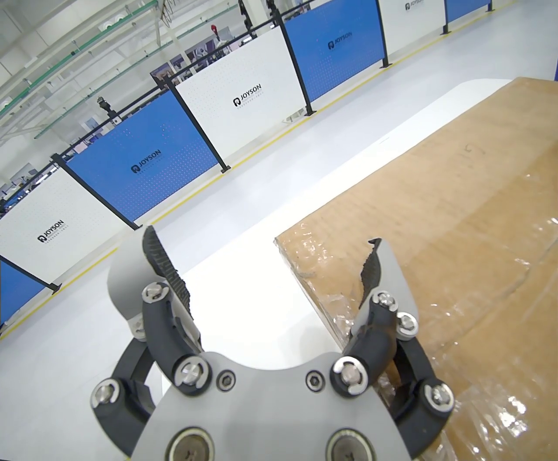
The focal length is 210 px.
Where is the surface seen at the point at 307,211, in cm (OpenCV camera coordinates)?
(7.9, -5.1, 44.4)

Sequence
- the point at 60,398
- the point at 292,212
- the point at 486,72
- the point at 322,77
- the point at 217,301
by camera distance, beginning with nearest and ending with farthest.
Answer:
1. the point at 217,301
2. the point at 292,212
3. the point at 60,398
4. the point at 486,72
5. the point at 322,77

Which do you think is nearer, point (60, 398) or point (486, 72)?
point (60, 398)

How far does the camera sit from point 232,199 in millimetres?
2148

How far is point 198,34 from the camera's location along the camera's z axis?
578.6 cm

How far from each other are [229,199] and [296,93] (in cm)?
180.7

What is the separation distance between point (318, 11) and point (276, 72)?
883 millimetres

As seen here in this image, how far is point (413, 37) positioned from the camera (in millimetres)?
2927

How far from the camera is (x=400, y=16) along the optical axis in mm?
2700

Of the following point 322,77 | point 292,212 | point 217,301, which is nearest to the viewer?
point 217,301

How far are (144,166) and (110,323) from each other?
1.74m

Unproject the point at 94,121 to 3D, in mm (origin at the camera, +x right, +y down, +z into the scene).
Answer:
(-5136, -3324, 5742)

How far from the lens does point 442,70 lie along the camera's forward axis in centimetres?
218.8

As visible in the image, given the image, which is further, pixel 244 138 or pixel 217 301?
pixel 244 138

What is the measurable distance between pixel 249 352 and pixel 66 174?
9.863ft

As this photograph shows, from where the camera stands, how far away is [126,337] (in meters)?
1.47

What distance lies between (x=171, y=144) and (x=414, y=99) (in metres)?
2.67

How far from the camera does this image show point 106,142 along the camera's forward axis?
2179 mm

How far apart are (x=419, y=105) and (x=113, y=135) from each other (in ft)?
10.23

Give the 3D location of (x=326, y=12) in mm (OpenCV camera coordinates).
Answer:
(688, -2775, 2397)

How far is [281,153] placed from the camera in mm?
2394

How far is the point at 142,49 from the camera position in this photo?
558.0 cm
